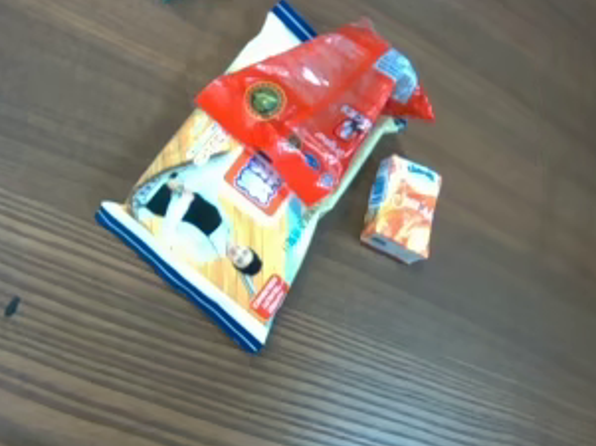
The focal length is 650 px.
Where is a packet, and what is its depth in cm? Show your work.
Location: (212, 221)
Edge pixels: (172, 139), (314, 229)
Size in the image = √((314 - 172)² + (229 - 139)²) = 168 px
Real size ≈ 11.2 cm
Distance from the camera = focal length × real size / size in the image = 650 × 11.2 / 168 = 43.3 cm
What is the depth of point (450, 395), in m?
0.53
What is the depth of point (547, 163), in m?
0.63
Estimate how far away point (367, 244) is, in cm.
51.1
